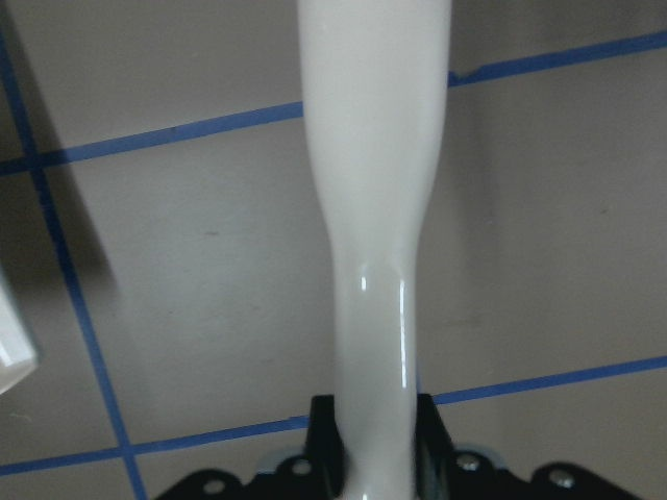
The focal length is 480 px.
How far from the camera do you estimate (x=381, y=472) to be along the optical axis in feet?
0.433

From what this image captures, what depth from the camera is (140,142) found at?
0.333m

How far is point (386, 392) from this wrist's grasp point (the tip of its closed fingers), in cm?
3.5

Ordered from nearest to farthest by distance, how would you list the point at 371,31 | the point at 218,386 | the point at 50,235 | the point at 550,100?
1. the point at 371,31
2. the point at 550,100
3. the point at 50,235
4. the point at 218,386

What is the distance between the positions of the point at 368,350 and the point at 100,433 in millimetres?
356

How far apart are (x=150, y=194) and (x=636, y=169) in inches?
13.60

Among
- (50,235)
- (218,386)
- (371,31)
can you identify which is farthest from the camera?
(218,386)

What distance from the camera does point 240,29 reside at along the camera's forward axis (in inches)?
12.38

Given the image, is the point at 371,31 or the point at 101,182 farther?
the point at 101,182

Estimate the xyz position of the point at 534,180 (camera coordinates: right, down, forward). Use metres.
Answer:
(0.138, -0.047, 0.342)

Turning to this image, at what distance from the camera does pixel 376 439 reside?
132 millimetres

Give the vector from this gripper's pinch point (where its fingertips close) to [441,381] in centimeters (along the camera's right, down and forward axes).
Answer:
(7.0, 4.7, 22.3)

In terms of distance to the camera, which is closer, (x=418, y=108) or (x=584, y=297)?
(x=418, y=108)

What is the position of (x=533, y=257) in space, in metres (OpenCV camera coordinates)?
(0.143, 0.008, 0.357)

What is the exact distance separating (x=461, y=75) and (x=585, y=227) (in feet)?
0.471

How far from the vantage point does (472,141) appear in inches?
13.17

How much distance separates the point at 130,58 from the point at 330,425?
0.940ft

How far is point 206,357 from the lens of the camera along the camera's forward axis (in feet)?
1.235

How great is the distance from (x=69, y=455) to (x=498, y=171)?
1.351ft

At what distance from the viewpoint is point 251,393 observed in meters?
0.385

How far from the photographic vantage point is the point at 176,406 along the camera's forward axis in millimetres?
388

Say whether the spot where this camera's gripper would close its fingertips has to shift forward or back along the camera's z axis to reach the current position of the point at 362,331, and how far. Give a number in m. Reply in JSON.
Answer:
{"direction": "back", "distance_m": 0.028}

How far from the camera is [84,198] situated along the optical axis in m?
0.343

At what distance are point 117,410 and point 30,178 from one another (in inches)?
7.54

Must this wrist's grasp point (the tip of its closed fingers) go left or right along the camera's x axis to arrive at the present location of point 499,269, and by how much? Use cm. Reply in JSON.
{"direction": "right", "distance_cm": 10.8}

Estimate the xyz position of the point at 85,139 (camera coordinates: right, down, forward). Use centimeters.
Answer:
(-17.5, -7.4, 33.2)

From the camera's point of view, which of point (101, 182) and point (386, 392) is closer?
point (386, 392)
